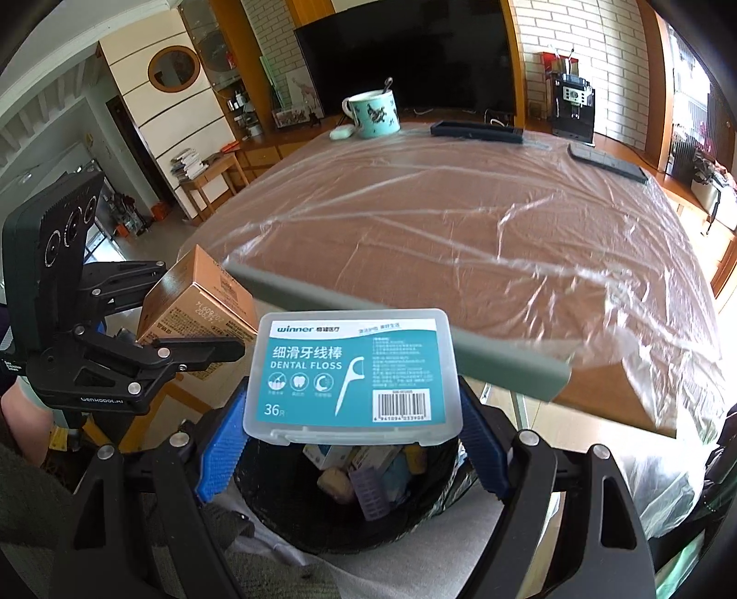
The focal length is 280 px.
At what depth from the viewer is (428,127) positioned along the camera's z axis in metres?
0.435

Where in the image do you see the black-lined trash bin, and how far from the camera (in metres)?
(369, 516), 0.283 metres

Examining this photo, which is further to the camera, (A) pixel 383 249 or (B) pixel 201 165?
(B) pixel 201 165

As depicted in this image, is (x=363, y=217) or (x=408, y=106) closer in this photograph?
(x=363, y=217)

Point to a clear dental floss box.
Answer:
(353,371)

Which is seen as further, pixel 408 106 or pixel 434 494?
pixel 408 106

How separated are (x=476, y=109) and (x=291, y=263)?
149.6 centimetres

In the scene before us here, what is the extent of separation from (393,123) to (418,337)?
0.483 meters

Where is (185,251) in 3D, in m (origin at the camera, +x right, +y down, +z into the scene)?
(-0.256, -0.089, 0.370)

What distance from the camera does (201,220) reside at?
7.942 feet

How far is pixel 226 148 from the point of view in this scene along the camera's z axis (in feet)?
7.351

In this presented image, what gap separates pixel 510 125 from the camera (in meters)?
1.057

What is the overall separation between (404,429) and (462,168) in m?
0.335

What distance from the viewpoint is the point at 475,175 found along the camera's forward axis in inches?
11.54

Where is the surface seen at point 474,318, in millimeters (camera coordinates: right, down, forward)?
(81, 5, 180)

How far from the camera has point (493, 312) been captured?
0.587 ft

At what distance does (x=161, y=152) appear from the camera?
1830 mm

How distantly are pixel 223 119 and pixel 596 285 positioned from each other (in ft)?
10.363

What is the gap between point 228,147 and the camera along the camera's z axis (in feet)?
7.367
